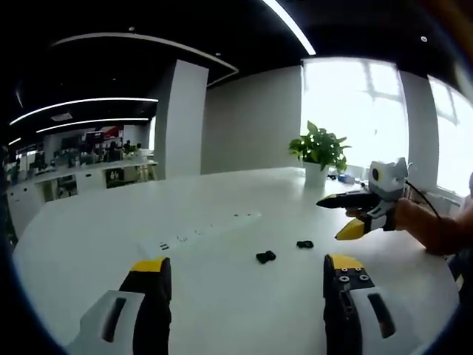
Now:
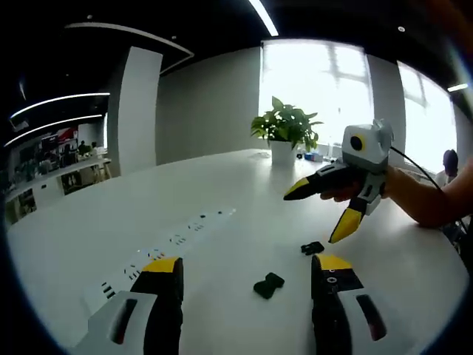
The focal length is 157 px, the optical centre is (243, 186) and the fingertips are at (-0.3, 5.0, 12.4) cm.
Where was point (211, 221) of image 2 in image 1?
[238, 220]
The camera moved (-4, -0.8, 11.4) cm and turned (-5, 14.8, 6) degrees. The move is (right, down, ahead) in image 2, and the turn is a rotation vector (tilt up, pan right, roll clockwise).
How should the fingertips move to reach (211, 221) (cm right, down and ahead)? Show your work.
Match in image 1: (238, 220)
Lens distortion: too large to triangulate
Estimated depth ≈ 26.4 cm
Right of the camera ≈ -5.5 cm
Down from the camera ≈ 6.0 cm
Offset = (right, down, depth) - fingertips = (-5.5, 6.0, 26.4) - (-0.3, 5.0, 12.4) = (-5.2, 1.0, 14.0) cm
Between the fingers? no
